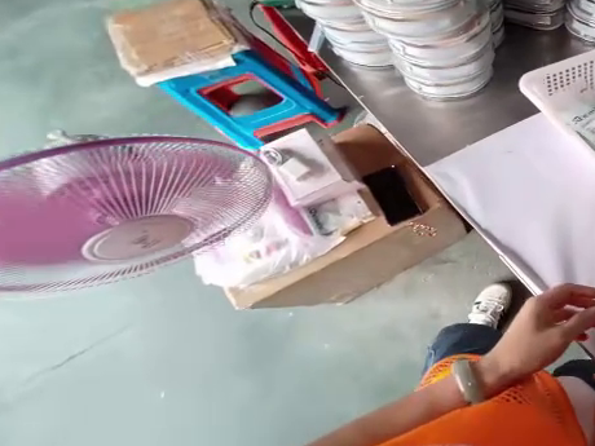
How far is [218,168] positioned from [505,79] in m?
0.559

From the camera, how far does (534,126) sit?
558mm

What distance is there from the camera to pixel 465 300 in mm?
1292

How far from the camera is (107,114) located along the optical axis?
2.158m

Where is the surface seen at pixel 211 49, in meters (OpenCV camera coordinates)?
(-0.254, -0.655, 1.381)

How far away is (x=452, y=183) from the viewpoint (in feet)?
2.148

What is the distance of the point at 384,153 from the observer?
3.353 feet

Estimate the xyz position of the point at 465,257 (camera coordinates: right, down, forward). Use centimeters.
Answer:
(47.2, 17.6, 133.6)

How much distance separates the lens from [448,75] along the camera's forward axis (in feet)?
2.063

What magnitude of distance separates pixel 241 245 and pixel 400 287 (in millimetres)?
571

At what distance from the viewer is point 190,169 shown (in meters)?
0.822

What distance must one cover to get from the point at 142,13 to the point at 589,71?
136.8 cm

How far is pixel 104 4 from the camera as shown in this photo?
7.972ft

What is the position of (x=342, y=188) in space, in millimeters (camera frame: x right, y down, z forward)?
(75, -91, 1006)

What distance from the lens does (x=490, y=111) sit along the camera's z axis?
83.3cm
